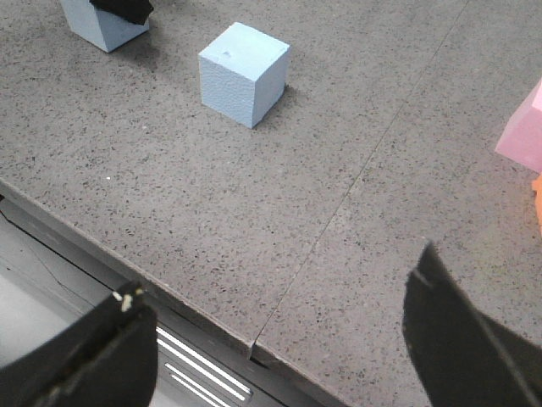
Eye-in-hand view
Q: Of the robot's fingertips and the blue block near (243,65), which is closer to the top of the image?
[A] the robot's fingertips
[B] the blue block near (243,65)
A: [B] the blue block near (243,65)
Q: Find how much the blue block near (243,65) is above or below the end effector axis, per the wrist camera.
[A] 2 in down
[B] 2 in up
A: [B] 2 in up
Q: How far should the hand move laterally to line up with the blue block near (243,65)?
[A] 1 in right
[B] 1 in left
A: [B] 1 in left
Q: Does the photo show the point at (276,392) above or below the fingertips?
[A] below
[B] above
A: [A] below
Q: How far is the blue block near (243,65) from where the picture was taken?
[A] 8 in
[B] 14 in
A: [B] 14 in
